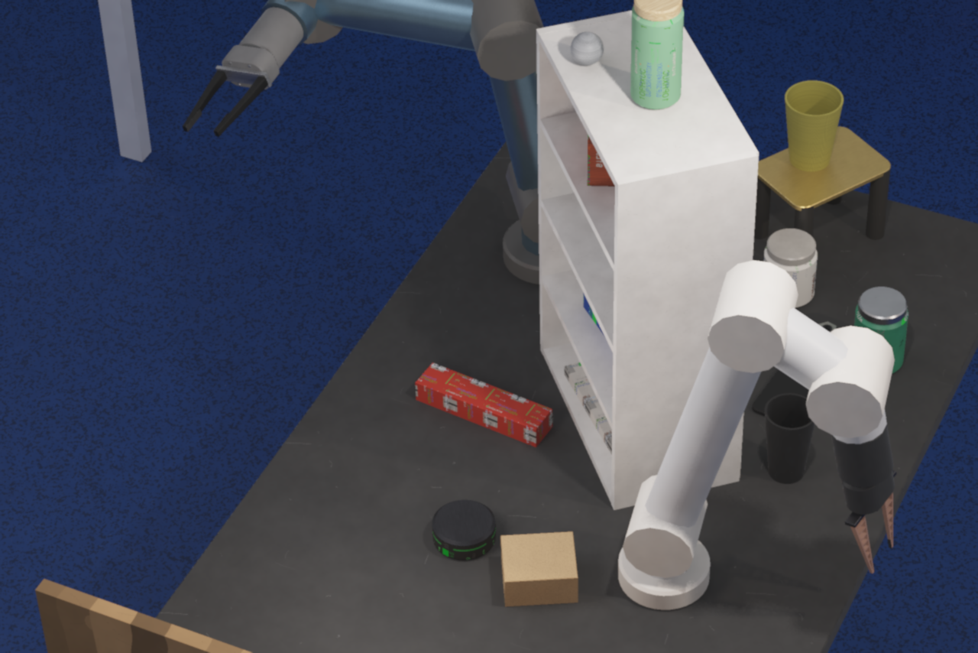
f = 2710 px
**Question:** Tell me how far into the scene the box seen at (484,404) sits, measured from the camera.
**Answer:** 3.79 meters

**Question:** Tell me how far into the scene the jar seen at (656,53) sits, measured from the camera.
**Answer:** 3.34 meters

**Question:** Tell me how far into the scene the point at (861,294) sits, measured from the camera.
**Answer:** 3.82 meters

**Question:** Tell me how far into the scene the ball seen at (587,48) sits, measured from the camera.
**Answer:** 3.44 meters

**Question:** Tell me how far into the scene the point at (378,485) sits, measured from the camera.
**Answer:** 3.72 meters

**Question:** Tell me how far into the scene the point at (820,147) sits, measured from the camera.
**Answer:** 3.96 meters

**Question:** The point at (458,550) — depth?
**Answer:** 3.60 meters

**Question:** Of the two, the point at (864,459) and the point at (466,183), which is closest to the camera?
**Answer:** the point at (864,459)

